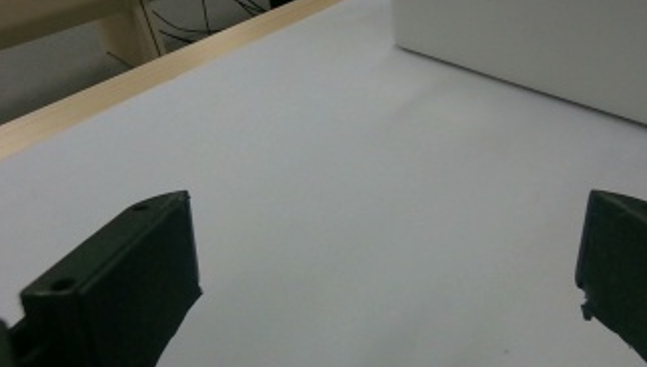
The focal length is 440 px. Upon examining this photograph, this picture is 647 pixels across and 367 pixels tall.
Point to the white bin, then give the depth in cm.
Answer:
(571, 29), 29.9 cm

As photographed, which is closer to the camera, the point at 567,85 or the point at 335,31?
the point at 567,85

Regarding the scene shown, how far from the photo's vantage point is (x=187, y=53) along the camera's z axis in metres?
0.500

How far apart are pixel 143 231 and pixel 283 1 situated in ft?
5.210

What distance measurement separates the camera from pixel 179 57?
49.5 centimetres

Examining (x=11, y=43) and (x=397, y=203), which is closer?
(x=397, y=203)

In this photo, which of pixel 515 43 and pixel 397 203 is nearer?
pixel 397 203

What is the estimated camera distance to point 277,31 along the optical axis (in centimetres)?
51.5

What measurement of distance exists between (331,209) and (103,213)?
0.472ft

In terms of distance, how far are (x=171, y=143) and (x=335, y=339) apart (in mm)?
205

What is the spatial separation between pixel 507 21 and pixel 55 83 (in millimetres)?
2008

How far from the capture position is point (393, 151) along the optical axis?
311 mm

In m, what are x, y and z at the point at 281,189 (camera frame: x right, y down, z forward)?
(-0.027, 0.004, 0.289)

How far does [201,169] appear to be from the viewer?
0.310 metres

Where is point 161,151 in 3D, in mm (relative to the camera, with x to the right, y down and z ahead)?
(-119, -24, 329)

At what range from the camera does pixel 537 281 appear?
0.220m

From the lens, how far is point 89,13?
1.498 meters

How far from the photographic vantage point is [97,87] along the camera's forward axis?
0.454 metres
